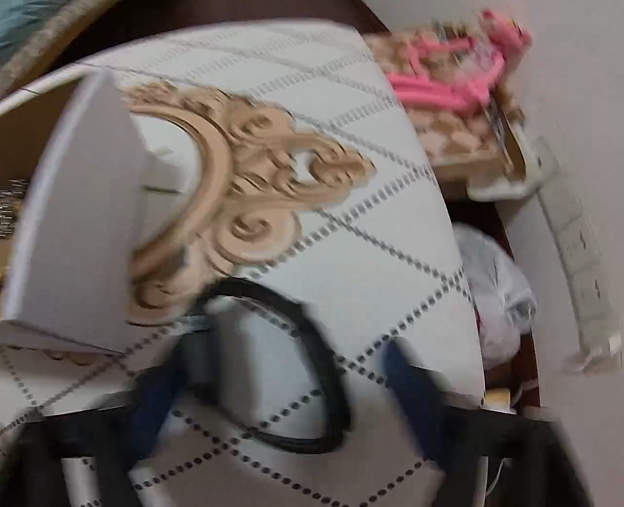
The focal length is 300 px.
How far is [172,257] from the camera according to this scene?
0.134 metres

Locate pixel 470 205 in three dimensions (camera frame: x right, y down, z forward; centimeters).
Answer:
(38.2, -11.5, 64.6)

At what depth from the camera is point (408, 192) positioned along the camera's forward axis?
0.159m

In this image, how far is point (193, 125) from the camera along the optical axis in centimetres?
17.1

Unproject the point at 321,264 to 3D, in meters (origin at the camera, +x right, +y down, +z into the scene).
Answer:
(0.005, 0.005, 0.138)

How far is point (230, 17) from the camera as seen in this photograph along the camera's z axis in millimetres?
1139

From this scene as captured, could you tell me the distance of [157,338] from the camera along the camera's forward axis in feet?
0.385

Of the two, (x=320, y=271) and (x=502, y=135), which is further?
(x=502, y=135)

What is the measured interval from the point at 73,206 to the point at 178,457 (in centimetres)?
11.0

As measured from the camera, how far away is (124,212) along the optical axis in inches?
5.01

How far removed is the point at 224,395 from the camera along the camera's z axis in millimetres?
111

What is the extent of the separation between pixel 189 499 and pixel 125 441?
6.5 centimetres

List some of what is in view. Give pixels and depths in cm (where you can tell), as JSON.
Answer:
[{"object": "white plastic bag", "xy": [497, 300], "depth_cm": 42.5}, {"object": "box", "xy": [68, 247], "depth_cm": 8.0}, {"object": "black wristband", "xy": [288, 368], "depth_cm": 11.8}, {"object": "power strip", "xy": [581, 262]}, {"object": "pink plush toy", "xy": [458, 71], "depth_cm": 50.6}]

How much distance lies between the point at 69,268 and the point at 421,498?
173 millimetres

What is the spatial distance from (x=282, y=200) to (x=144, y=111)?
13.3 centimetres

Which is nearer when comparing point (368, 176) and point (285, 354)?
point (285, 354)

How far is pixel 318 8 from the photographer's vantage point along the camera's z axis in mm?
1235

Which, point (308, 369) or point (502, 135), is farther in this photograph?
point (502, 135)
